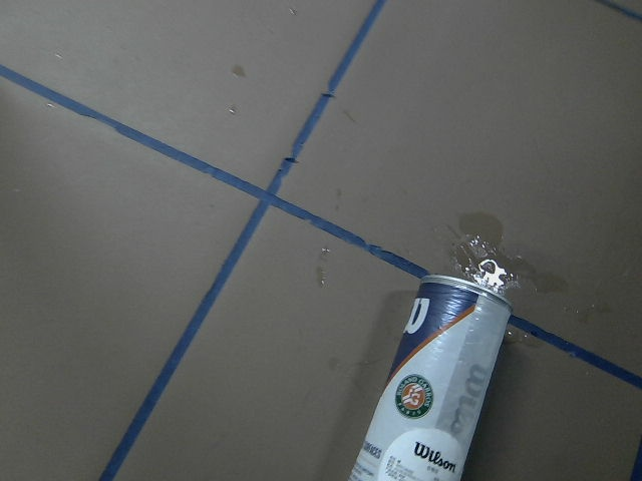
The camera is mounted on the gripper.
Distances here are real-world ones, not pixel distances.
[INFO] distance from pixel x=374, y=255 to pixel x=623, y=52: 37.1 centimeters
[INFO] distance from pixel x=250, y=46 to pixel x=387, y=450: 39.8 centimeters
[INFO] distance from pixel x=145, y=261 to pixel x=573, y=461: 40.6 centimeters
